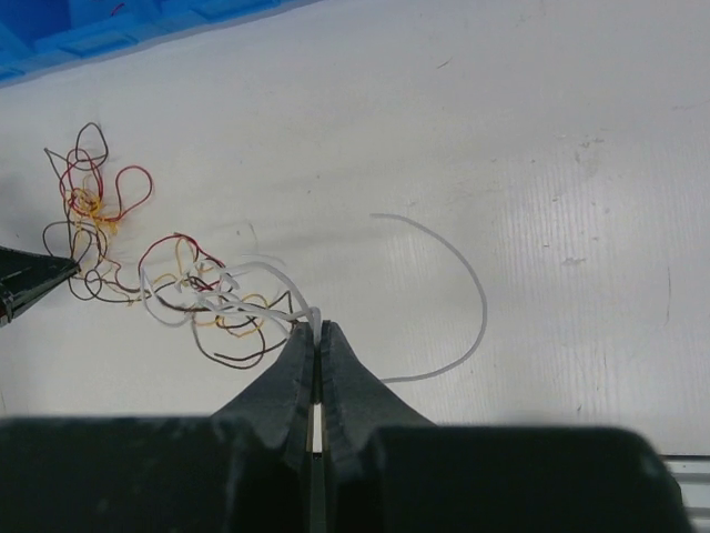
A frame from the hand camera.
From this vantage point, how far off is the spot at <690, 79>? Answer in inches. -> 14.8 in
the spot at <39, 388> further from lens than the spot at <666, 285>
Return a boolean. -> True
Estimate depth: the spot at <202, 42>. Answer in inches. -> 18.1 in
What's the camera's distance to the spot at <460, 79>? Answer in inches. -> 16.2 in
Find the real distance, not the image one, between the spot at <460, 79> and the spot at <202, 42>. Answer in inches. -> 10.0 in
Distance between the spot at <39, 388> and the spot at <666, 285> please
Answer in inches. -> 27.1 in
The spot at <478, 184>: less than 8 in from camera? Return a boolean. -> False
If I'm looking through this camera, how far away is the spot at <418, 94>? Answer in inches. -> 16.5 in
